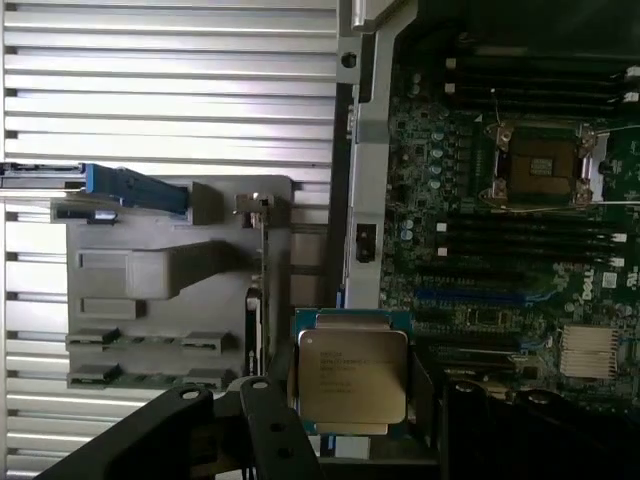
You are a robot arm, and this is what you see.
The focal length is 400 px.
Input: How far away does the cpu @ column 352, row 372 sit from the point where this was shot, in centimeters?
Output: It's roughly 13.2 cm from the lens.
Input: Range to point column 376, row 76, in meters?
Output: Its depth is about 0.210 m.
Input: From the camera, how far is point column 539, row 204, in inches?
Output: 13.4 in.
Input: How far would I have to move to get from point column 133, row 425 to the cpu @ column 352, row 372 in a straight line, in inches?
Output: 2.8 in
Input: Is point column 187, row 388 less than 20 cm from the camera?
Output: Yes.
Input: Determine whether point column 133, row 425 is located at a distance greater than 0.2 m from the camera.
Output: No.
